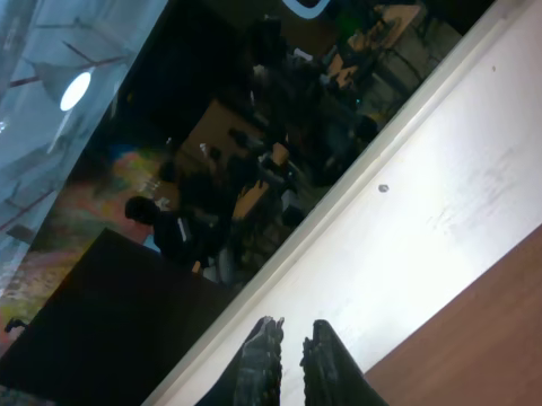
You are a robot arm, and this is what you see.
Input: Estimate the distance from the camera to point x=479, y=176.
A: 160.9cm
B: 67.9cm
C: 247.7cm
D: 104.6cm
Output: B
Input: How far from the camera would you say point x=376, y=194 is?
A: 129.0cm
B: 37.8cm
C: 238.2cm
D: 69.8cm
Output: D
Input: How much is the distance from point x=376, y=194 to point x=426, y=307?
A: 68.0cm
B: 141.9cm
C: 32.6cm
Output: C
Input: Point x=479, y=176 and point x=535, y=173: distance?
A: 11.3cm
B: 18.0cm
Output: A
Input: Say whether point x=426, y=307 is located less than 200cm from the camera that shot this.
A: No
B: Yes
Output: B
Input: Depth-wise, which is further back, point x=436, y=336 or point x=535, y=173?
A: point x=535, y=173
B: point x=436, y=336
Output: B
Input: how far away is point x=291, y=369 from the camera in this shot
A: 188.3cm
B: 91.2cm
C: 388.6cm
D: 44.2cm
Output: B
Input: What distance is point x=453, y=370 from the camera at?
A: 71.8cm
B: 149.1cm
Output: A
